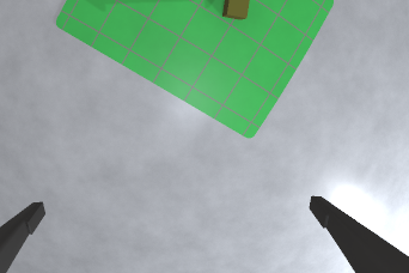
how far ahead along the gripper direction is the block Something like 28 cm.
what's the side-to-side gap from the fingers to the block Probably 8 cm to the right.
